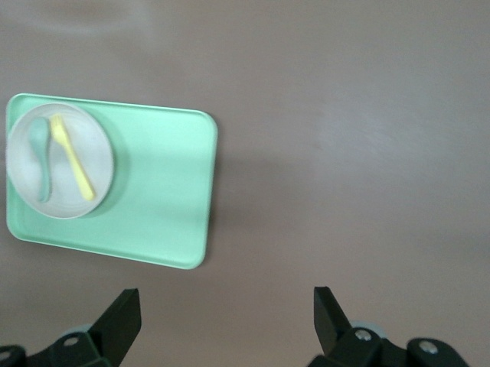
The real-world width of the plate is close to 7 in.
Measured from the camera, the whole tray is 20 in away.
Relative to the camera, the plate sits at a depth of 20 in.
